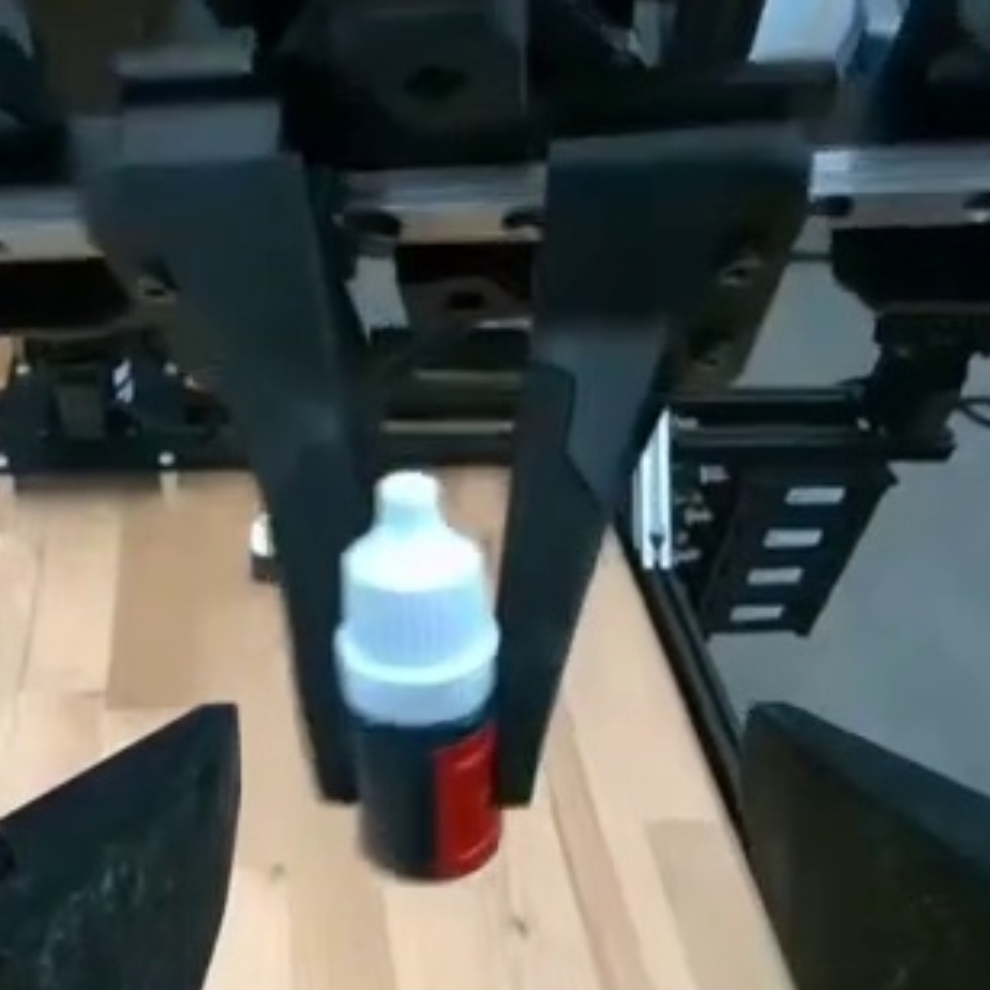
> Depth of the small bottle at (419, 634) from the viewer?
approx. 11.2cm
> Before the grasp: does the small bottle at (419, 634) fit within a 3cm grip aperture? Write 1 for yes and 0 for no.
1
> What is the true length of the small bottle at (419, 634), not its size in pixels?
approx. 4.8cm
